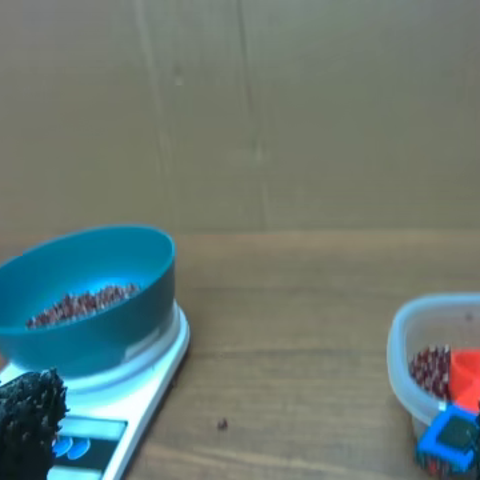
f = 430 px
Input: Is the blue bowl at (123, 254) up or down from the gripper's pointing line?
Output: In the gripper frame, pointing straight at the blue bowl at (123, 254) requires the gripper to move down.
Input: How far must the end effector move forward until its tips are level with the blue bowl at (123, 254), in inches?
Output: Something like 12.6 in.
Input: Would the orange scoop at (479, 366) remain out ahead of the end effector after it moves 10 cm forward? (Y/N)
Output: Y
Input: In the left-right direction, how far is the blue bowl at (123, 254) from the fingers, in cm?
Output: About 15.6 cm to the left.
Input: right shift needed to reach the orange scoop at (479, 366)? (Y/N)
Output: Y
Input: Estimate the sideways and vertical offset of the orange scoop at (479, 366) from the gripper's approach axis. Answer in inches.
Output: Shift 5.4 in to the right and 5.1 in down.
